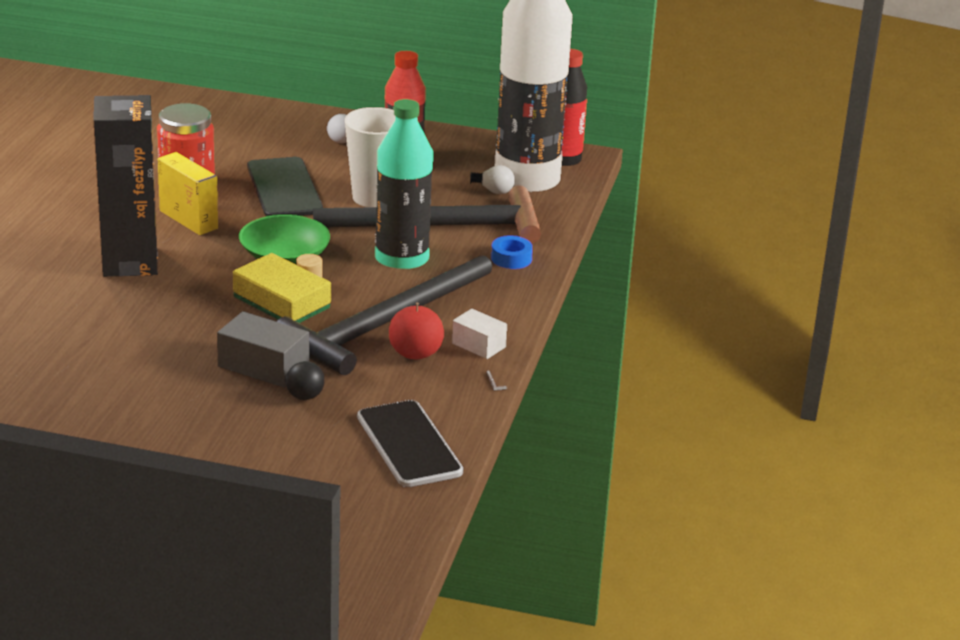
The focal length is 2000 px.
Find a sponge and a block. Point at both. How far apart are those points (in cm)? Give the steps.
Sponge: pixel (281, 288), depth ≈ 232.6 cm
Block: pixel (261, 348), depth ≈ 219.6 cm
Gap in the image plane ≈ 6.9 cm
Depth gap = 232.6 - 219.6 = 13.0 cm
Total distance = √(gap in the image plane² + depth gap²) = √(6.9² + 13.0²) = 14.7 cm
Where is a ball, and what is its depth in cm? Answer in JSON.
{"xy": [338, 129], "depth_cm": 272.0}
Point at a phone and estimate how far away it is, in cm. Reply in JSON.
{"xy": [409, 443], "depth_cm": 211.1}
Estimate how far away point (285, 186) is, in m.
2.608
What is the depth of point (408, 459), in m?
2.086
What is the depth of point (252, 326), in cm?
222.9
